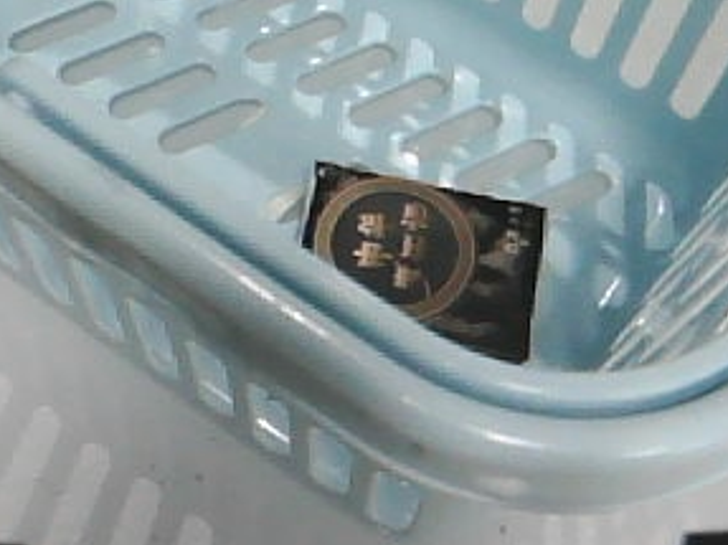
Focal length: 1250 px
If I drew a straight line from the surface at (417, 191) to the surface at (183, 242), how long would it be? (in inches) Just the number. 7.6
Depth estimate for the surface at (183, 242), please. (in inches) Just the number. 7.6
Is the surface at (361, 378) nearer the camera than the surface at (191, 525) is? yes
Depth reading at the surface at (262, 62)? (in inches) Just the number. 17.1
Less than 20 in between the lens and the surface at (432, 242)? yes
Please report the distance between the lens and the surface at (26, 444). (in inches) Just the number. 14.6
Tell me the distance from the camera to the surface at (417, 191). (in inches) Just the number. 15.0
